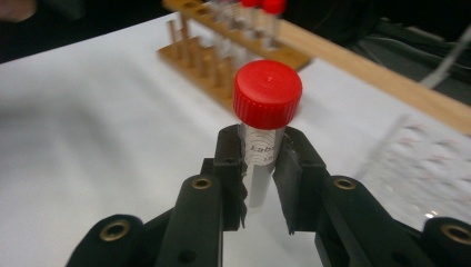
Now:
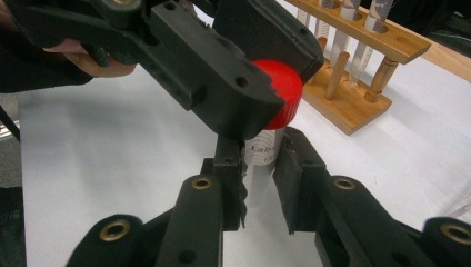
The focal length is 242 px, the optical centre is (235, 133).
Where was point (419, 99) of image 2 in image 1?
[324, 101]
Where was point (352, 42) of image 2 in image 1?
hidden
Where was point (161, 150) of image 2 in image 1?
[89, 171]
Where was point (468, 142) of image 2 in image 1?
[359, 134]
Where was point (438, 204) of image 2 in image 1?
hidden
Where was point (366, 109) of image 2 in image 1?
hidden
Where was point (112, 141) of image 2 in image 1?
[38, 168]
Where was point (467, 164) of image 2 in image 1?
[357, 152]
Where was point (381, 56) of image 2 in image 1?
hidden
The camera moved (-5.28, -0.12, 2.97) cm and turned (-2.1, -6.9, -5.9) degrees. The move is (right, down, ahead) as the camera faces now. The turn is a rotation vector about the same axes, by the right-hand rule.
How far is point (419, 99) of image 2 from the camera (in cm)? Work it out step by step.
In image 1: (324, 101)
Lens distortion: small
With the camera's turn undone = (324, 101) rotated by (2.1, 6.9, 5.9) degrees = (363, 101)
Shift in x = 363 − 419 = -56 px
Pixels from centre = 363 − 235 = 128 px
Depth = (focal length × move right − pixels from centre × move ahead) / shift = (242 × (-5.28) − 128 × 2.97) / (-56) = (-1277.76 − 380.16) / (-56) = -1657.92 / (-56) = 29.6 cm
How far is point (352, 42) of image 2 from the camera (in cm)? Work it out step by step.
In image 1: hidden, so can't triangulate
Depth ≈ 37.0 cm
